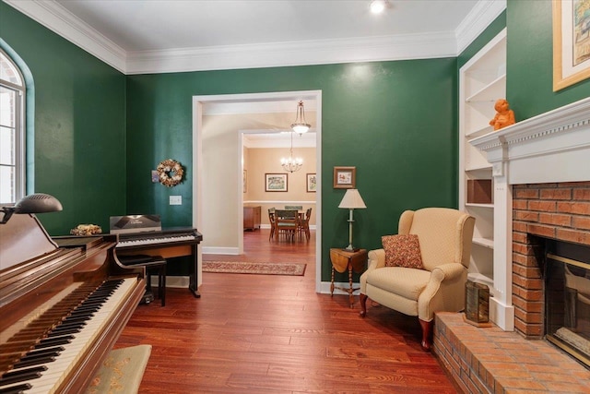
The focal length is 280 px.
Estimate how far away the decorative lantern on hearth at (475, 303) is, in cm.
198.9
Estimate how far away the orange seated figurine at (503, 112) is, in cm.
200.6
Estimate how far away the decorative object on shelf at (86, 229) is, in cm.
281.1
